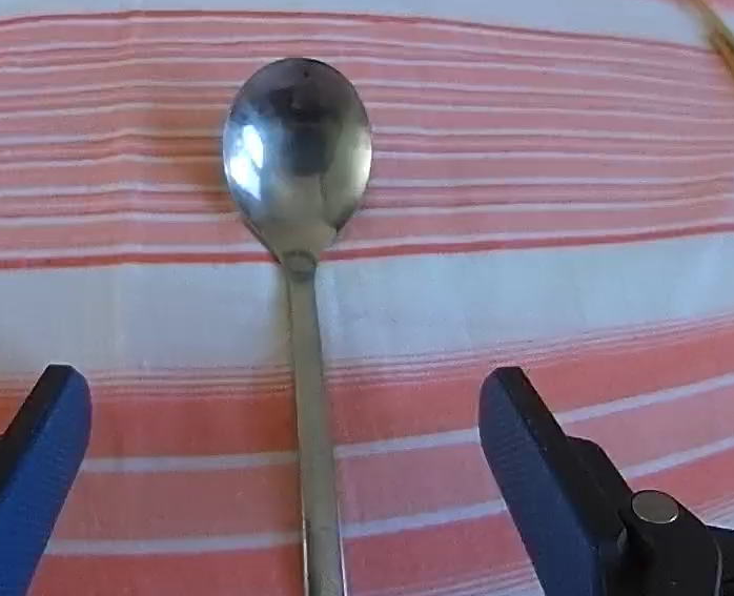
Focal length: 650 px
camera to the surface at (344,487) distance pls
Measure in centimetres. 12.9 cm
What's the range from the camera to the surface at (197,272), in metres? 0.140 m
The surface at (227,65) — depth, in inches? 6.5 in
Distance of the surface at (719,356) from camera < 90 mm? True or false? false
